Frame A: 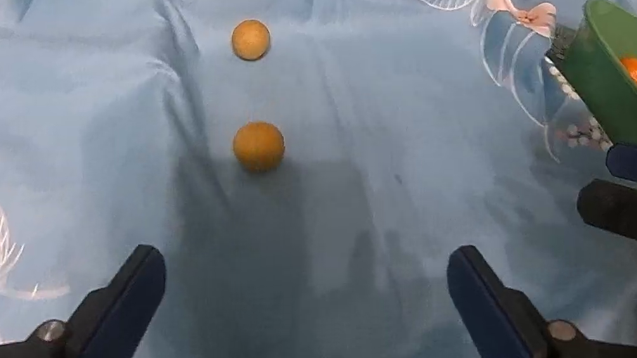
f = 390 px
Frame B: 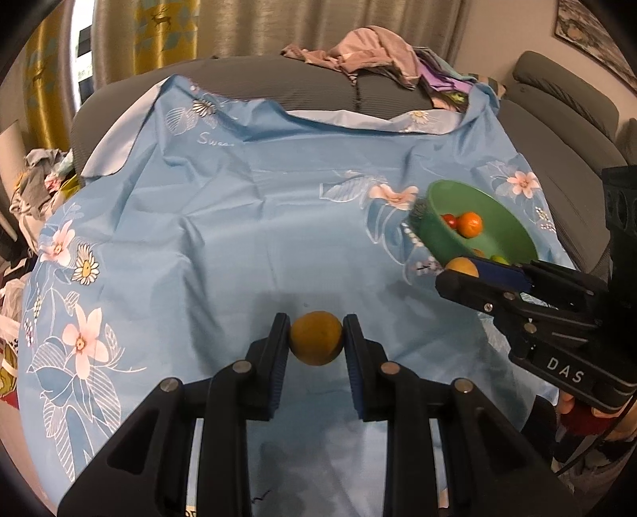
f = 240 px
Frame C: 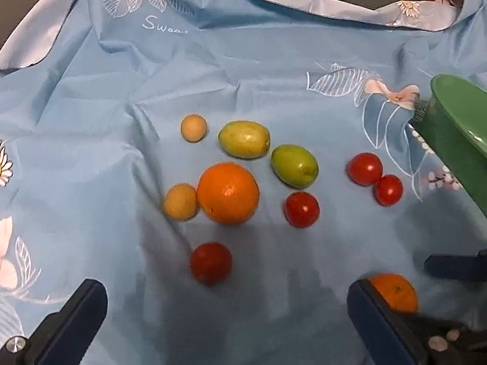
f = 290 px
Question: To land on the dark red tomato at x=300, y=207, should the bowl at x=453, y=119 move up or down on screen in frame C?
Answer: down

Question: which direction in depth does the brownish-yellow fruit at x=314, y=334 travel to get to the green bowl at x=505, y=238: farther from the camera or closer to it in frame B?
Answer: farther

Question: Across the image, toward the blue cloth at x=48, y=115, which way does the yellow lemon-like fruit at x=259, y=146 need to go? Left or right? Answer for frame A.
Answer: left

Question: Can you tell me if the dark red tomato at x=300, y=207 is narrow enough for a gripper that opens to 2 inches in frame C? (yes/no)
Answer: yes

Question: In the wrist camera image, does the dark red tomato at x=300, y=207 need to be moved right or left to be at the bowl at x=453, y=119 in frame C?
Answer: right

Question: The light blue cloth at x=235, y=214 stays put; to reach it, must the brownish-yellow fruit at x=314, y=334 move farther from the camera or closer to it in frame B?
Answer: farther

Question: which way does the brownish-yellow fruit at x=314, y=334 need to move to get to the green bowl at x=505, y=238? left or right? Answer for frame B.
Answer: right

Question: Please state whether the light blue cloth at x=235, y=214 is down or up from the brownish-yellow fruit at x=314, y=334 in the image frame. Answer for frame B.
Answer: up

